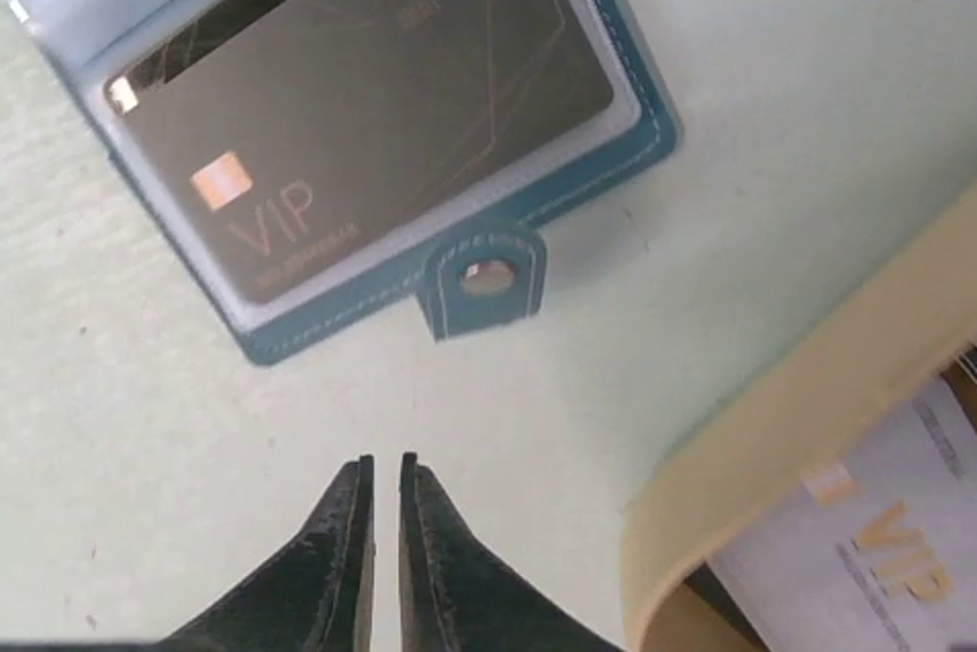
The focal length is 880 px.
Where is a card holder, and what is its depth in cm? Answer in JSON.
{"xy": [358, 80], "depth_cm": 16.8}
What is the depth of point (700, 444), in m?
0.19
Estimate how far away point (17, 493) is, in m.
0.24
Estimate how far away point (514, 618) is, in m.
0.08
